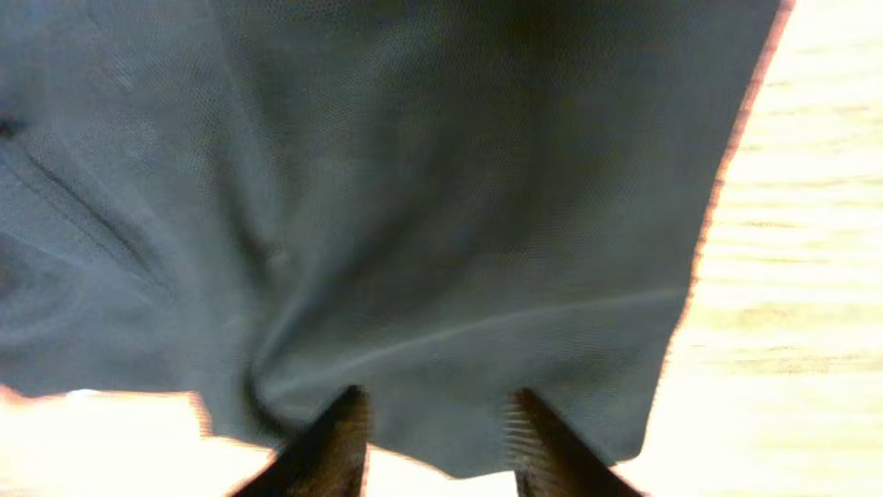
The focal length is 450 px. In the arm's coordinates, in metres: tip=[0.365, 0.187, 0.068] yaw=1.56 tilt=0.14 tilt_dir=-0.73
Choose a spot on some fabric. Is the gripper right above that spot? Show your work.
Fabric: pixel (341, 193)
Going straight down, the gripper lands at: (457, 246)
Offset right in the image ≈ -0.038 m
Offset up in the image ≈ 0.019 m
Image right, in the arm's axes = (cos(yaw), sin(yaw)) = (cos(1.56), sin(1.56)) = (0.011, 1.000)
Image up, in the arm's axes = (-sin(yaw), cos(yaw)) = (-1.000, 0.011)
Move = offset right × image right + offset up × image up = -0.038 × (0.011, 1.000) + 0.019 × (-1.000, 0.011) = (-0.019, -0.038) m
Target = tip + move = (0.365, 0.187) + (-0.019, -0.038) = (0.346, 0.149) m
Distance to move = √((-0.019)² + (-0.038)²) = 0.042 m
Lined up (within 0.02 m)? 0.042 ≥ 0.02, so no
